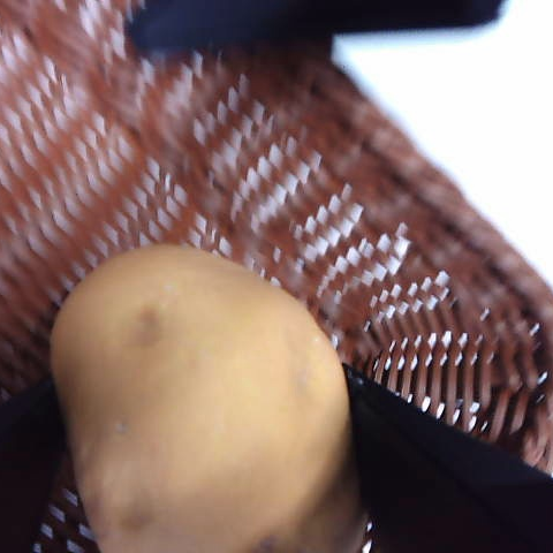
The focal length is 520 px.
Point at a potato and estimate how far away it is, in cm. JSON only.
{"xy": [199, 380], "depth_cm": 8.5}
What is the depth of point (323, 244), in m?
0.201
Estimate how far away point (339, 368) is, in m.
0.103
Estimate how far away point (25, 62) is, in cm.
19.1
